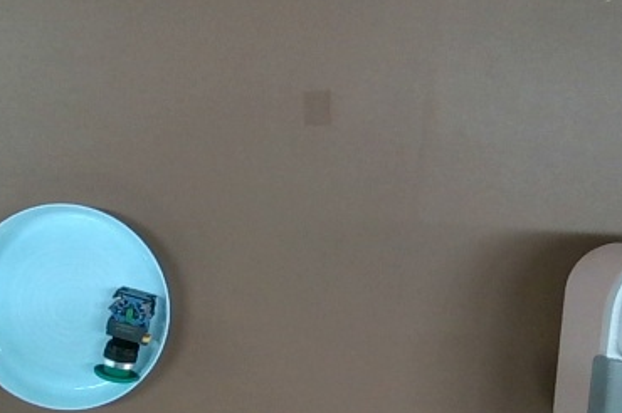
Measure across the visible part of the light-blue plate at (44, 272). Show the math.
Actual size ≈ 18.2 cm
Edges: (65, 205), (65, 408)
Size in pixels = 408 − 205 = 203 px
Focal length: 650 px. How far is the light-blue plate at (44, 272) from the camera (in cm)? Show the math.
Distance = focal length × actual size ÷ size in pixels = 650 × 18.2 ÷ 203 = 58.3 cm
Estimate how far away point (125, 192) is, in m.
0.577
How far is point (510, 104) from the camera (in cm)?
56.2
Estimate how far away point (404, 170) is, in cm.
57.0
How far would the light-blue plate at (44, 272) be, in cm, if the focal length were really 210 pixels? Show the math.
Distance = focal length × actual size ÷ size in pixels = 210 × 18.2 ÷ 203 = 18.8 cm
